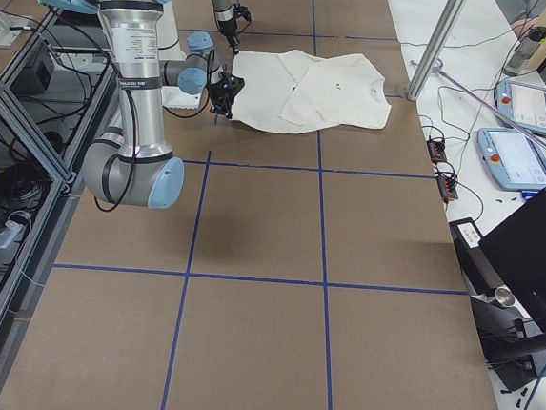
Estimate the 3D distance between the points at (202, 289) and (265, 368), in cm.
26.4
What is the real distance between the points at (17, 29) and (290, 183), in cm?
157.5
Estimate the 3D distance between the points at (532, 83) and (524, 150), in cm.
49.1
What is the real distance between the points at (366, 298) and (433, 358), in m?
0.207
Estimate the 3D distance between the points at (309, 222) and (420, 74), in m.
0.732
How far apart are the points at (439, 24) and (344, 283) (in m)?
0.908
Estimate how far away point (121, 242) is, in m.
1.081
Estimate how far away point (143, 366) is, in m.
0.889
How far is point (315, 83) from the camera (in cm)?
149.1
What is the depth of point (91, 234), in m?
1.093
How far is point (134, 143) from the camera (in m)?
0.725
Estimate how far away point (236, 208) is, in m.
1.148
